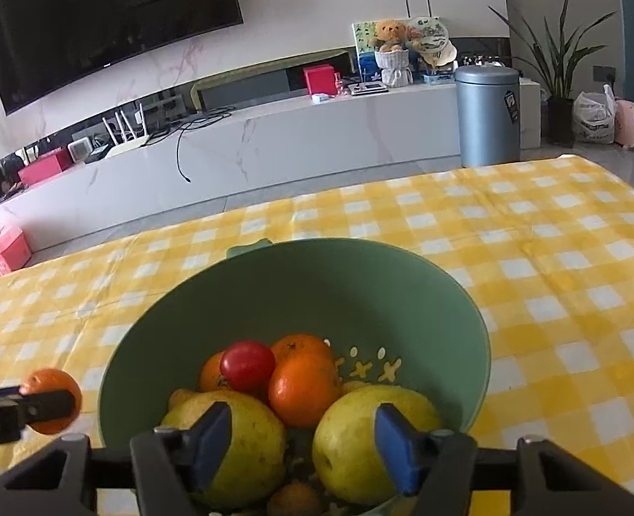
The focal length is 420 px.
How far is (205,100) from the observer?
5.920 ft

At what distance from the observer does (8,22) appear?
4.360ft

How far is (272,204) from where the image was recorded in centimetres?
54.8

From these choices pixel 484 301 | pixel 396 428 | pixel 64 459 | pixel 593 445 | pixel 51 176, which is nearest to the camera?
pixel 64 459

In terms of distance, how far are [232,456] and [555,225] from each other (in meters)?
0.385

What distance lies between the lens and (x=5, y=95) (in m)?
1.516

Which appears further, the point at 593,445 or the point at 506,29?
the point at 506,29

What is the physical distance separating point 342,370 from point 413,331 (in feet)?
0.201

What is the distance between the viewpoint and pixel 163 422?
0.654ft

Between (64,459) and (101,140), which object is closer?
(64,459)

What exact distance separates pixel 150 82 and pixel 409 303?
185.6cm

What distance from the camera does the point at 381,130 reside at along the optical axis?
1649 millimetres

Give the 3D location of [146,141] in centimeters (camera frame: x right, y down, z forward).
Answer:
(-71.0, -50.8, 165.2)

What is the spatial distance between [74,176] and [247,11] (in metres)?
1.025

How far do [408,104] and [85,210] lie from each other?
4.763 feet

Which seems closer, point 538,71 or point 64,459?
point 64,459

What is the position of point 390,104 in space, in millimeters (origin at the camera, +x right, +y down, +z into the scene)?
(292, -615, 1598)

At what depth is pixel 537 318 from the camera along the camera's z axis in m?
0.289

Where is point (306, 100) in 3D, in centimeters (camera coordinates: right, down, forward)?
(-4.0, -66.2, 169.4)

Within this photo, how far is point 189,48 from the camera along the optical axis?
1643 mm

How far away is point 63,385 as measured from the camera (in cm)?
20.8

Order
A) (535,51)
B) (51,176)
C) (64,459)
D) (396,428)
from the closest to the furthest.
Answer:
1. (64,459)
2. (396,428)
3. (535,51)
4. (51,176)

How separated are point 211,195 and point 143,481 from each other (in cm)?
173.6
